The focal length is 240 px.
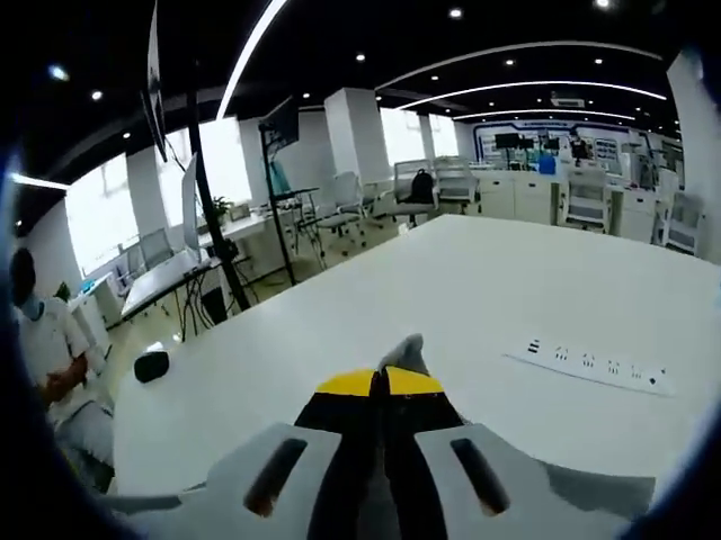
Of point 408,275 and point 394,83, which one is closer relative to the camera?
point 408,275

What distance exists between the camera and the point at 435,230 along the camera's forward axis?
0.761 meters

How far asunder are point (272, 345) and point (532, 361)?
14.81 inches

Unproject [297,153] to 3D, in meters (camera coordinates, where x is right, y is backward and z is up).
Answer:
(-1.519, -4.297, 2.245)

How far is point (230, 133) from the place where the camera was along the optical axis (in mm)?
3477

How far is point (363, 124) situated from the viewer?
3865 millimetres

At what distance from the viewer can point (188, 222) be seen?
49.4 cm

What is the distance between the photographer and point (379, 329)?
0.351 metres

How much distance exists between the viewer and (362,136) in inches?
153.67

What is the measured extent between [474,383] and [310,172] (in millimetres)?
4927

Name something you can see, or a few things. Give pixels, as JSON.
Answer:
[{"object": "white power strip", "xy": [593, 362]}]

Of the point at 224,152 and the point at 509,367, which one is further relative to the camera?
the point at 224,152

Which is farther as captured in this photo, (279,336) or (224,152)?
(224,152)

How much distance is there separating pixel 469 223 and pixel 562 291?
497mm

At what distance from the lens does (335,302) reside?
446 millimetres

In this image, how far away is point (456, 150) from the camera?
5670mm

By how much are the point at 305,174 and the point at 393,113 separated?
263.9 cm

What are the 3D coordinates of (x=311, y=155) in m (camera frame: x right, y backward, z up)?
(-1.269, -4.453, 2.241)
